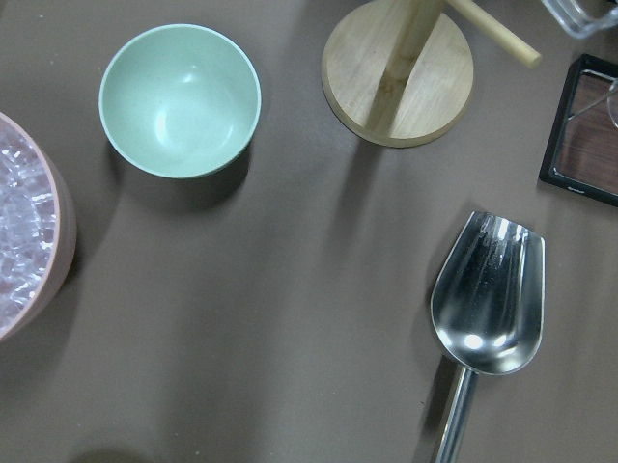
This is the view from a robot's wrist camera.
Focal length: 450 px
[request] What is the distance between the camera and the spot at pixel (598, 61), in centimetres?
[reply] The camera is 44.1 centimetres from the spot at pixel (598, 61).
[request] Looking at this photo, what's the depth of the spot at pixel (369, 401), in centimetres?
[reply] Maybe 39.8 centimetres.
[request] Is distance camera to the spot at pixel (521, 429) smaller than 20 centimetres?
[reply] No.
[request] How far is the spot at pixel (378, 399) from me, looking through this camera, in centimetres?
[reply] Somewhere near 39.8 centimetres.
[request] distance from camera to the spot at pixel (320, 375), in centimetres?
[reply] Somewhere near 39.9 centimetres.
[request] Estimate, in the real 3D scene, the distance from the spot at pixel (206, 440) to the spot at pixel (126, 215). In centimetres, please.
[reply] roughly 21.4 centimetres
